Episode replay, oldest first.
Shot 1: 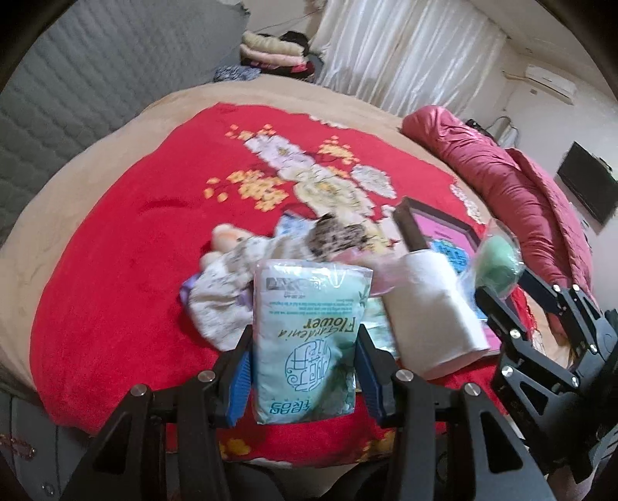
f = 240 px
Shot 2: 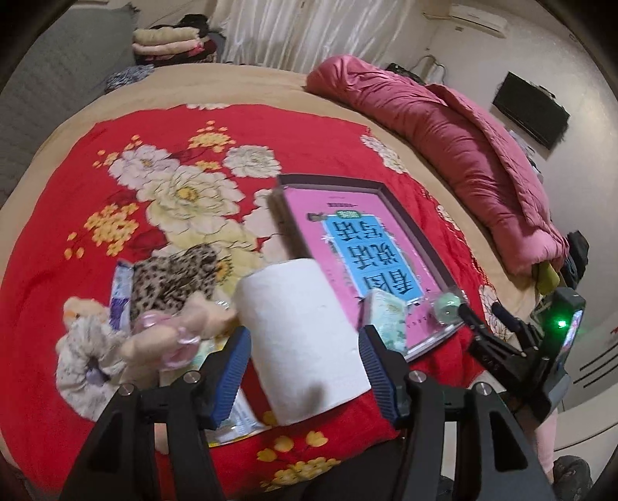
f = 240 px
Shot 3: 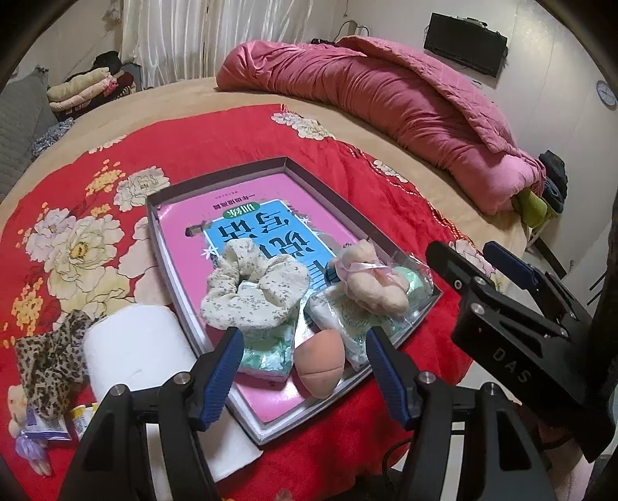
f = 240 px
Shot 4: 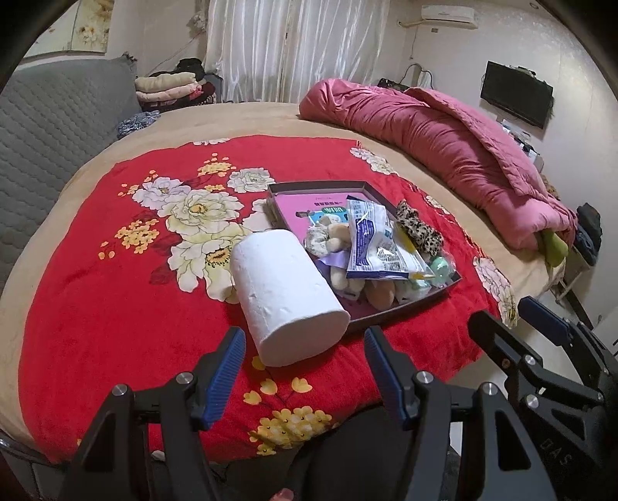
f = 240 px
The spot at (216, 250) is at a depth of 324mm.
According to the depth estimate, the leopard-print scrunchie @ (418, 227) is 283mm from the camera.
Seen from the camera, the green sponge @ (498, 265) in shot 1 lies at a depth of 132mm.
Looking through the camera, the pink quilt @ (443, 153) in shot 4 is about 650mm away.
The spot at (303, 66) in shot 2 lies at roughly 1957mm from the camera.
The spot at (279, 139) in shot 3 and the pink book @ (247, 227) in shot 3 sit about 290mm from each other.
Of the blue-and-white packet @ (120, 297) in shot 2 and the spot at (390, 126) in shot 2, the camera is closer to the blue-and-white packet @ (120, 297) in shot 2.
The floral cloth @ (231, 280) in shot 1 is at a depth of 173mm.
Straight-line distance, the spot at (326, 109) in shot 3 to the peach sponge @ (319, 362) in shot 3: 841mm.
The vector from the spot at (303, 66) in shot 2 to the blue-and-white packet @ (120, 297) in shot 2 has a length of 2950mm.
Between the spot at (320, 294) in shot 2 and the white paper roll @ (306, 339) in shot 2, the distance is 43mm.
